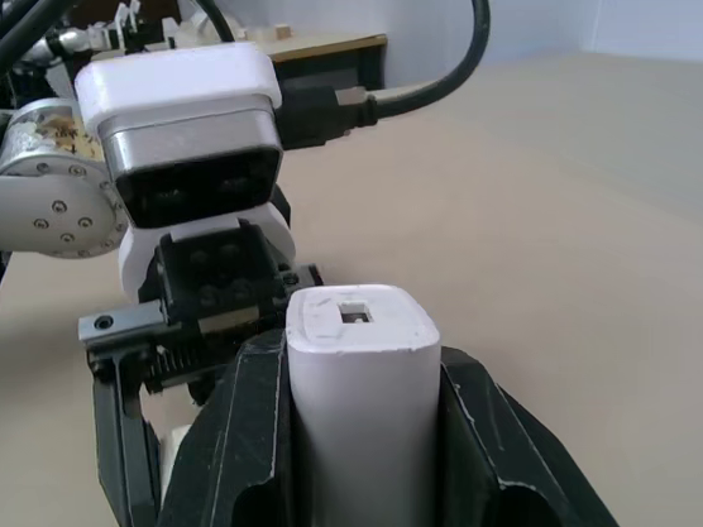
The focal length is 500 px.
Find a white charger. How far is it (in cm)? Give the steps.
Location: (362, 406)
Opposite edges: (304, 432), (435, 432)
Size in pixels = 435 − 304 = 131 px
Actual size ≈ 1.9 cm
Distance = focal length × actual size ÷ size in pixels = 500 × 1.9 ÷ 131 = 7.3 cm
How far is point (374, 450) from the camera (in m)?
0.069
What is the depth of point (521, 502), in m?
0.059
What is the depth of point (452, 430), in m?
0.069
